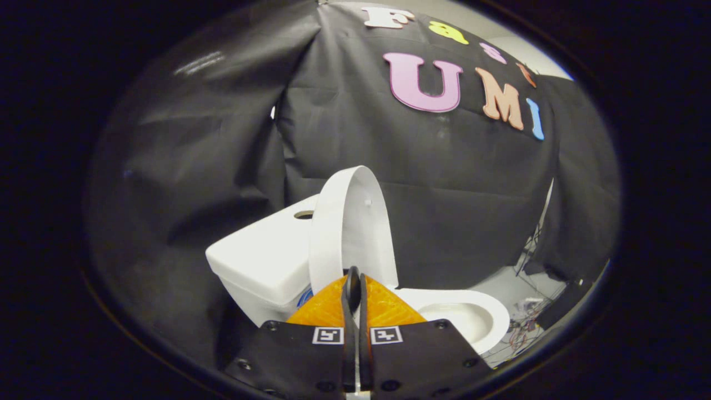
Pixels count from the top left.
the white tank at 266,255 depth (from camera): 16 cm
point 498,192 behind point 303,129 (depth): 10 cm
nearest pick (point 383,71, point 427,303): Point 427,303
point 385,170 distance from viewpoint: 59 cm
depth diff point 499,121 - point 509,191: -11 cm
